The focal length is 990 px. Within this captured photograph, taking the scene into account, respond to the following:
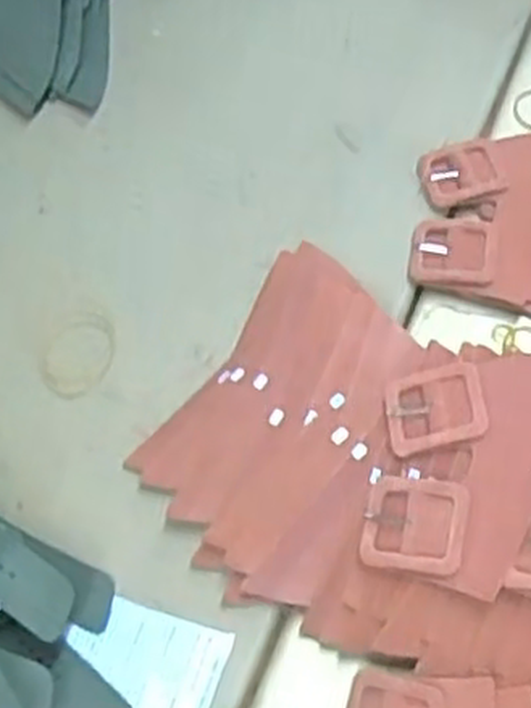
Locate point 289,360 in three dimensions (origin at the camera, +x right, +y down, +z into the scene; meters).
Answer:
(0.014, 0.004, 0.564)

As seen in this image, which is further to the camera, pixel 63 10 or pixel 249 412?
pixel 63 10

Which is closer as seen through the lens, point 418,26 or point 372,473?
point 372,473

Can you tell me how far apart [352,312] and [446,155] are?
13.9cm

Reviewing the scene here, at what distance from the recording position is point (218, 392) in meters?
0.571

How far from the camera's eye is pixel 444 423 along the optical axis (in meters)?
0.500

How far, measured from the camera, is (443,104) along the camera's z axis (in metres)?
0.680

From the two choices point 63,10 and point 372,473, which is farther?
point 63,10

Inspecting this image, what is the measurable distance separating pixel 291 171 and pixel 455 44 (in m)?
0.171

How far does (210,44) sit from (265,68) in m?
0.047

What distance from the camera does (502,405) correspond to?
49.4 cm

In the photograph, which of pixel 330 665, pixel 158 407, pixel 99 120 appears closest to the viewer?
pixel 330 665

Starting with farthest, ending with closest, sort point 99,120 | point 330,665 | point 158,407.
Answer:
point 99,120
point 158,407
point 330,665

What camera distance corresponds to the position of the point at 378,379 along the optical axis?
1.734ft

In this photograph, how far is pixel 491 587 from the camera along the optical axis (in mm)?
455

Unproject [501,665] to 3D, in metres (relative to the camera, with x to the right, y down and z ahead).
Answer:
(0.110, 0.146, 0.457)

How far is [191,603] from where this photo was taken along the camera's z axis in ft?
1.702

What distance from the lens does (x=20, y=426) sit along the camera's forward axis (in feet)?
1.900

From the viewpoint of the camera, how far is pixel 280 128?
0.675 m

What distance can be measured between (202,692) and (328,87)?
1.354 feet

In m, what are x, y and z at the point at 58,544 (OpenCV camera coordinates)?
(-0.112, 0.103, 0.542)

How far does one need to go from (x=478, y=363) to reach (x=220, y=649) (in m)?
0.199
